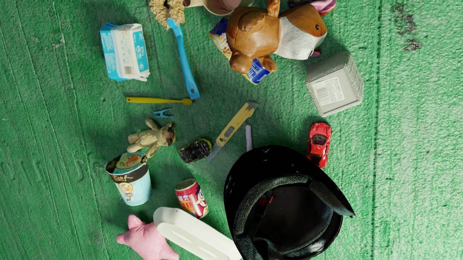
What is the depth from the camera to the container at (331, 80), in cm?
62.5
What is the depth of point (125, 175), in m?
0.842
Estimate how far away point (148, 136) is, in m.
0.824
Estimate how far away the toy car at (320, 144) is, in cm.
72.3
